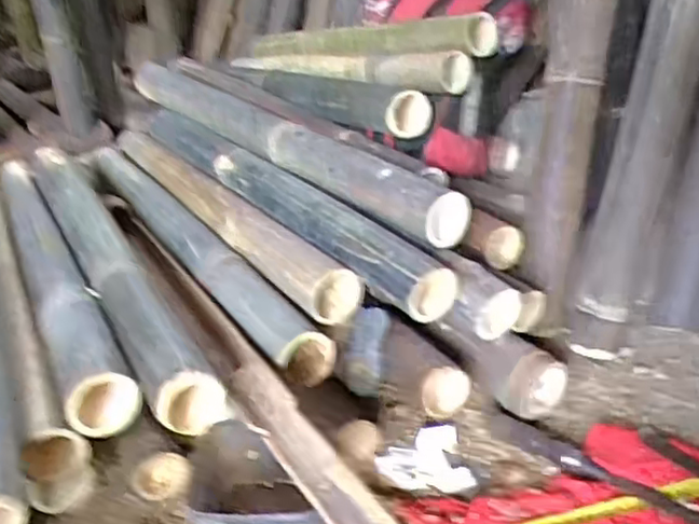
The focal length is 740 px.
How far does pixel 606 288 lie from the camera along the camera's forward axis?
904 mm

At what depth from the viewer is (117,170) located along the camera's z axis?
1.074 meters

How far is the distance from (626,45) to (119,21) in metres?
1.793

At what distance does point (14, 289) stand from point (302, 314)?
32.9 cm

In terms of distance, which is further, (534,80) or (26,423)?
(534,80)

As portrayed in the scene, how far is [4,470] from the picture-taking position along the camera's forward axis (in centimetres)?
54.3

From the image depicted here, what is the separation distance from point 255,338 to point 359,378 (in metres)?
0.125

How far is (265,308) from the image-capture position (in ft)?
2.362

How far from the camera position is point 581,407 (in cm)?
78.8

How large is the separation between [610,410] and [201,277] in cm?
45.2

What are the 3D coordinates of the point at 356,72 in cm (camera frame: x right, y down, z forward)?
(1.0, -26.7, 104.7)

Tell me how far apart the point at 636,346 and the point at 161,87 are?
74.1 centimetres

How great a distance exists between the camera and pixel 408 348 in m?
0.748

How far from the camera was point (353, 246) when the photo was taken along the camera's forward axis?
2.354ft

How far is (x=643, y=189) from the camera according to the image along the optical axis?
2.762ft

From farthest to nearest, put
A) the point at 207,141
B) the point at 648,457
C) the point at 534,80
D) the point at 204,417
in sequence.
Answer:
the point at 534,80, the point at 207,141, the point at 648,457, the point at 204,417

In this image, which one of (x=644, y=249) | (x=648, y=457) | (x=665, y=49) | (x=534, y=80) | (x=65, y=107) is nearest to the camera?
(x=648, y=457)

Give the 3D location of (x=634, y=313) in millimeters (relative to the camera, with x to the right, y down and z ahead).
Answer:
(354, 63, 924)

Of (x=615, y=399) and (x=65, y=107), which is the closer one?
(x=615, y=399)

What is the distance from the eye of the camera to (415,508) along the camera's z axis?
676 mm

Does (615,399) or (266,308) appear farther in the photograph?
(615,399)

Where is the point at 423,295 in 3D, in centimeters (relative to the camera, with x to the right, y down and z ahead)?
(6.6, 3.0, 66.0)

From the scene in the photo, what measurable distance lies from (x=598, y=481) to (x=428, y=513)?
0.512 ft
